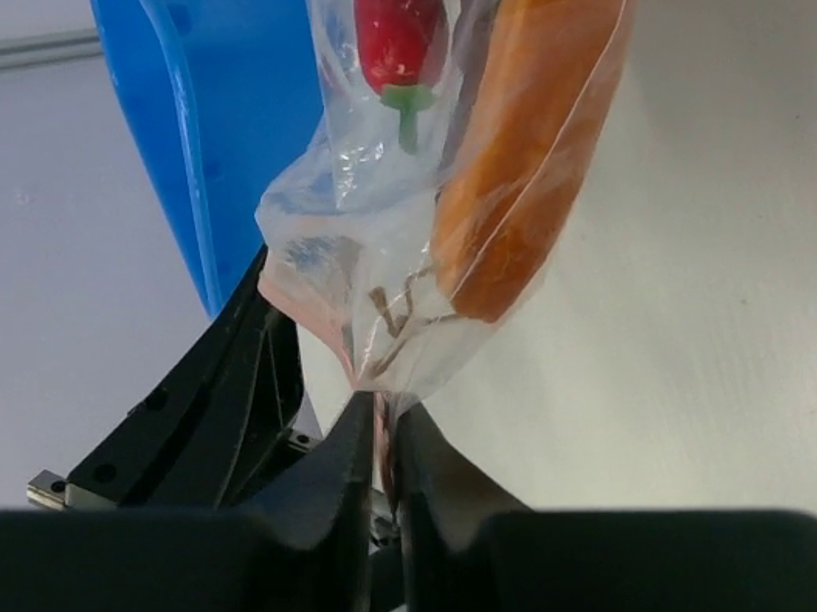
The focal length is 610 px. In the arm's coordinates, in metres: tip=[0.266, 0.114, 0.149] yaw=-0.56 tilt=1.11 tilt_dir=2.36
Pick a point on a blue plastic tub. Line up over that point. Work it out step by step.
Blue plastic tub: pixel (202, 22)
Spot straight below the gripper: (762, 259)
Offset right in the image: about -0.300 m
Offset up in the image: about 0.027 m
Image right, in the arm's axes = (cos(yaw), sin(yaw)) = (cos(-0.56), sin(-0.56)) = (0.847, -0.531)
Image up, in the arm's axes = (-sin(yaw), cos(yaw)) = (0.531, 0.847)
Move = offset right * image right + offset up * image up = -0.300 * (0.847, -0.531) + 0.027 * (0.531, 0.847) = (-0.240, 0.182) m
New position = tip + move = (0.266, 0.114) + (-0.240, 0.182) = (0.026, 0.296) m
Length of the move = sqrt((-0.240)^2 + 0.182^2) = 0.301 m
Lined up before the move (within 0.02 m)? 0.301 >= 0.02, so no
